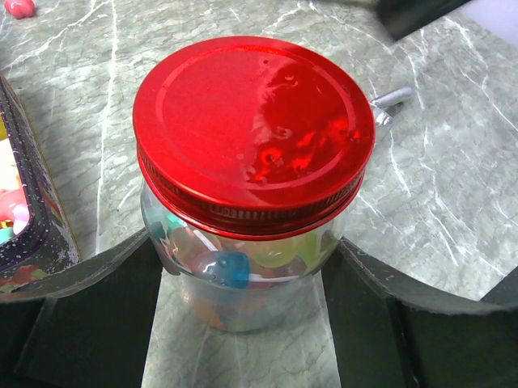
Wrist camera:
The side-to-side move that centers the gripper on the red lid is 0.5 cm right.
The distance from the camera to the red lid is 7.7 cm.
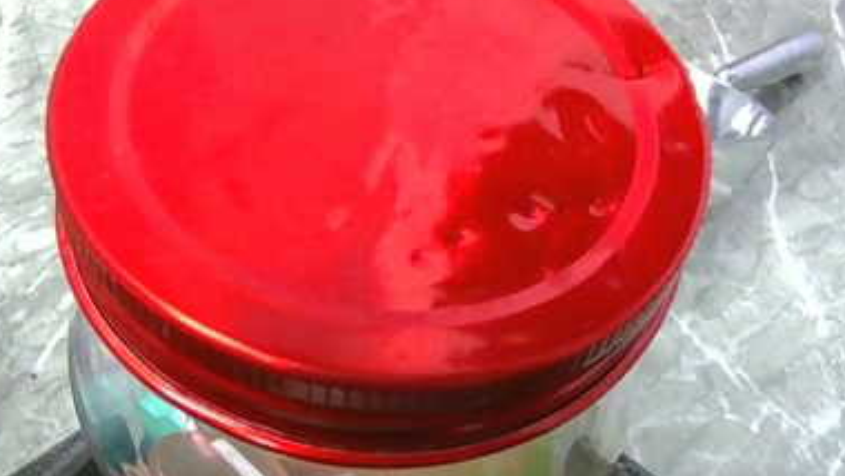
The side-to-side move that centers the gripper on the red lid is 0.5 cm right.
The distance from the camera to the red lid is 7.8 cm.
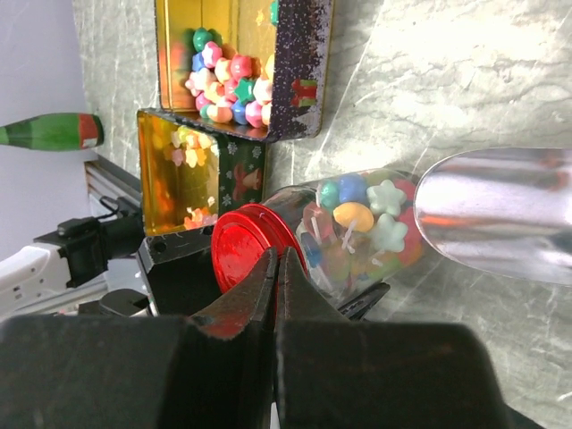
The side-to-side move that centers the gripper on the metal spoon is 9.3 cm right.
The distance from the camera to the metal spoon is 15.2 cm.
